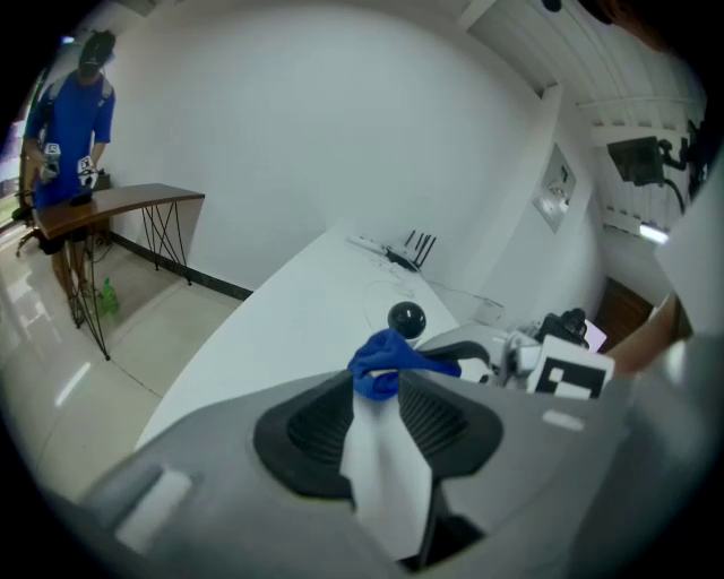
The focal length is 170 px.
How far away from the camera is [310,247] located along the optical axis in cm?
61.9

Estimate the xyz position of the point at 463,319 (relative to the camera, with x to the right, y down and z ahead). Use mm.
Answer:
(737, 243, 1208)

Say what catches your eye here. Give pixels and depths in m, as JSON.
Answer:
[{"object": "cloth", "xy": [389, 365], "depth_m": 0.164}]

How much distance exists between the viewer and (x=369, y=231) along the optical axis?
3.512 feet

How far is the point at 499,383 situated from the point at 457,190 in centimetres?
122.7

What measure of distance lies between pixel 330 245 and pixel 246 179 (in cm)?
76.9

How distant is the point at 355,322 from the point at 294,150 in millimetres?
1057

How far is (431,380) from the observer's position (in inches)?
3.43

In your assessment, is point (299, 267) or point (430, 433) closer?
point (430, 433)

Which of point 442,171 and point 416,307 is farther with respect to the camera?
point 442,171

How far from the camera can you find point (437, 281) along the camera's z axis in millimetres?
1272

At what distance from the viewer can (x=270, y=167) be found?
0.81 meters

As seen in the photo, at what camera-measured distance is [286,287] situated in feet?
1.15

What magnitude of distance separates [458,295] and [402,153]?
41.63 inches

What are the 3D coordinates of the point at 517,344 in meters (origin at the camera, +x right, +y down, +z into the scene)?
(0.138, 0.052, 0.123)

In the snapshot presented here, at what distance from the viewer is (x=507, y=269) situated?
1036mm

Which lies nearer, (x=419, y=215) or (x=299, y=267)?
(x=299, y=267)

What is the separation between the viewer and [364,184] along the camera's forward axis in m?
0.93
